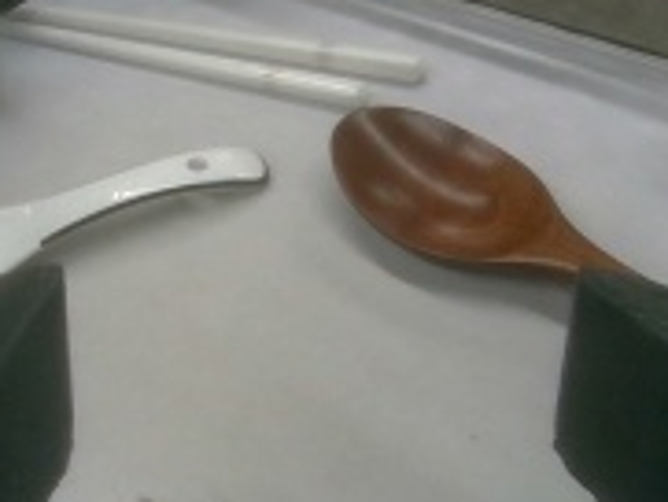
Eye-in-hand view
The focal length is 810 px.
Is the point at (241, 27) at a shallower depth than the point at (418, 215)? Nope.
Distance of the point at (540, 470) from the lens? 0.174 m.
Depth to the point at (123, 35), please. 0.302 m.
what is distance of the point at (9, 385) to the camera 0.073 m.
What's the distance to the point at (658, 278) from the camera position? 0.202 m.
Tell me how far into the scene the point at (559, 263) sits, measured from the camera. 0.194 m.
